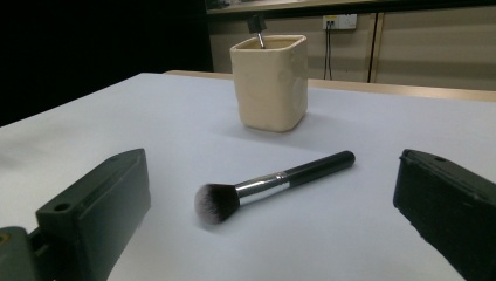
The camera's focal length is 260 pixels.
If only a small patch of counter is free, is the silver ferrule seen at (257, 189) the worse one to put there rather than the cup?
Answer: No
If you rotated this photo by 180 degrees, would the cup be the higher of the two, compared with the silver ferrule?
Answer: No
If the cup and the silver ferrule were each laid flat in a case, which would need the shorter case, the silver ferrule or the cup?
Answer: The silver ferrule
